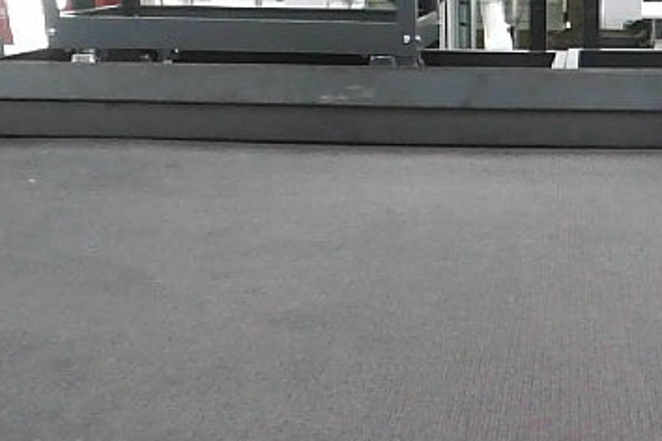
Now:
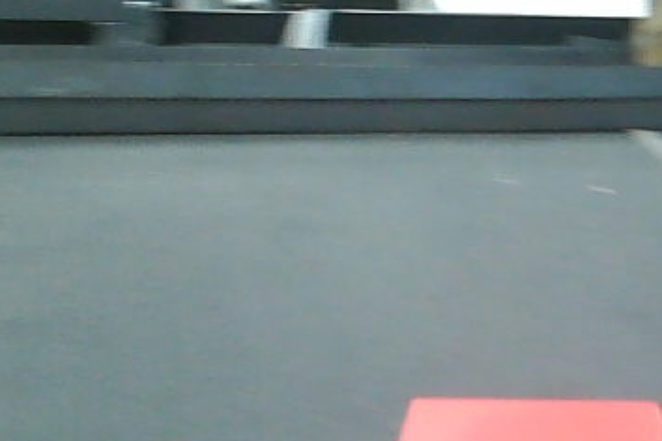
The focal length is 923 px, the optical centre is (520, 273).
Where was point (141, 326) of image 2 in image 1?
[430, 326]
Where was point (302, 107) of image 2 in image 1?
[582, 120]
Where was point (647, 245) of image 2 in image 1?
out of view
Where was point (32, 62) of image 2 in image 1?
[320, 70]
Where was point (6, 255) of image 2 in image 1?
[290, 248]
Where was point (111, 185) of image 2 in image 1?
[390, 190]
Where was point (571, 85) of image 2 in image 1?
out of view
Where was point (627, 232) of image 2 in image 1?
out of view
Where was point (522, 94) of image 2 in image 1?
out of view
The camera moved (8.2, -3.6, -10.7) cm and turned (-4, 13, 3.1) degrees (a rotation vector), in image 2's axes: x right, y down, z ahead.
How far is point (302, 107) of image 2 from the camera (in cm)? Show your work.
In image 1: (582, 120)
Lens distortion: small
With the camera's turn undone = (582, 120) rotated by (4, -13, -3.1) degrees = (360, 53)
Disparity in x = 360 - 302 = 58 px
Pixels from centre = 360 - 520 = -160 px
Depth = (focal length * move right - pixels from centre * move ahead) / disparity = (923 * 8.2 - (-160) * (-10.7)) / 58 = (7568.6 - 1712) / 58 = 5856.6 / 58 = 101.0 cm
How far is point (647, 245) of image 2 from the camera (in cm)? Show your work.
In image 1: out of view, so can't triangulate
Depth: about 78.7 cm
